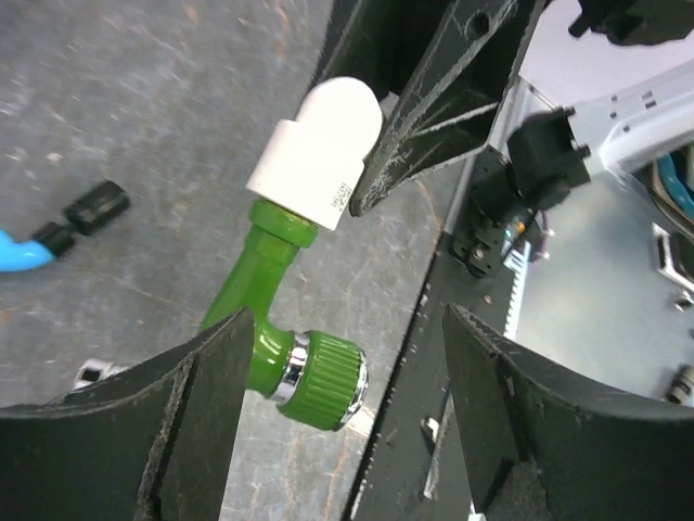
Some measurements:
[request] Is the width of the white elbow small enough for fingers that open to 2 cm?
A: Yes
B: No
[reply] B
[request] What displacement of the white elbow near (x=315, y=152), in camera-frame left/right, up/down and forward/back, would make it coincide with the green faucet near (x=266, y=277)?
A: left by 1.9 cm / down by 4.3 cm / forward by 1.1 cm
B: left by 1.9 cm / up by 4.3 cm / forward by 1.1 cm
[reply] A
